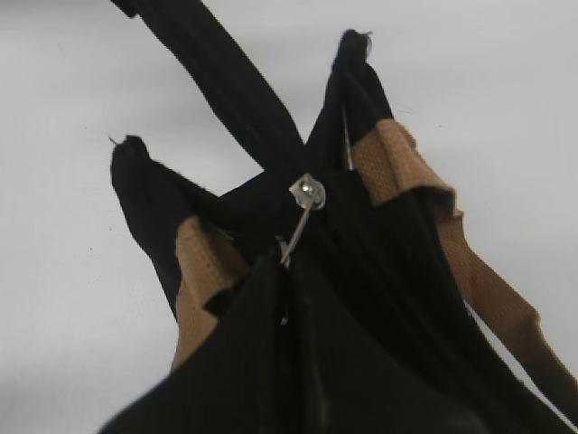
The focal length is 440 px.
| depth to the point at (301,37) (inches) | 15 |
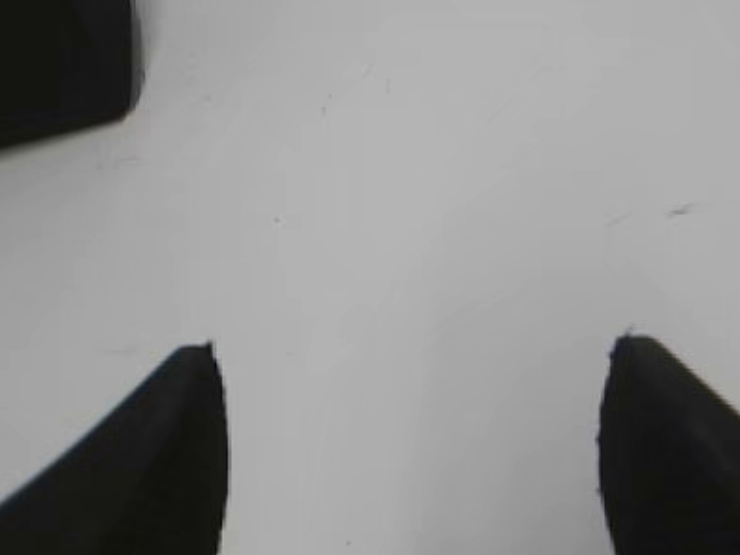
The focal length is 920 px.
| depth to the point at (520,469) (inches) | 13 |
